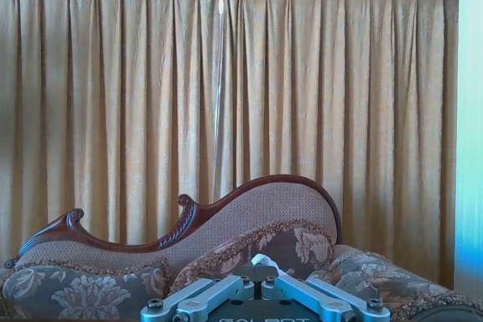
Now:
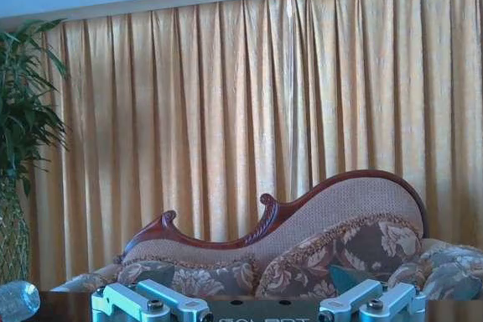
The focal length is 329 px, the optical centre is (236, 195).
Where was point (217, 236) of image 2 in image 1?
[134, 237]
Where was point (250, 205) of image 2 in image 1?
[171, 205]
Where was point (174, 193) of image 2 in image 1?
[88, 189]
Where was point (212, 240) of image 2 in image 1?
[128, 242]
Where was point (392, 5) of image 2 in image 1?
[320, 16]
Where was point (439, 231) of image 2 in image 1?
[353, 237]
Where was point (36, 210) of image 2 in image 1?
out of view
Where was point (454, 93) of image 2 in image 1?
[370, 107]
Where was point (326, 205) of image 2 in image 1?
[245, 208]
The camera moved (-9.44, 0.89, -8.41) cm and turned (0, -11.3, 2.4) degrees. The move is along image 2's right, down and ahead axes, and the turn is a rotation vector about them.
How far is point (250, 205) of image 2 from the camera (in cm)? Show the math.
In image 1: (171, 205)
Lens distortion: small
With the camera's turn undone = (171, 205) rotated by (0, 11.3, -2.4) degrees = (237, 206)
Disparity in x = 237 - 250 = -13 px
Pixels from centre = 237 - 236 = 1 px
Depth = (focal length * move right - pixels from centre * move ahead) / disparity = (329 * (-9.44) - 1 * (-8.41)) / (-13) = (-3105.76 - (-8.41)) / (-13) = -3097.35 / (-13) = 238.3 cm
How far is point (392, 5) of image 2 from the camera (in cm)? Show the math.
In image 1: (320, 16)
Lens distortion: small
With the camera's turn undone = (320, 16) rotated by (0, 11.3, -2.4) degrees = (385, -2)
Disparity in x = 385 - 392 = -7 px, too small to triangulate
Estimated depth ≈ 218.6 cm
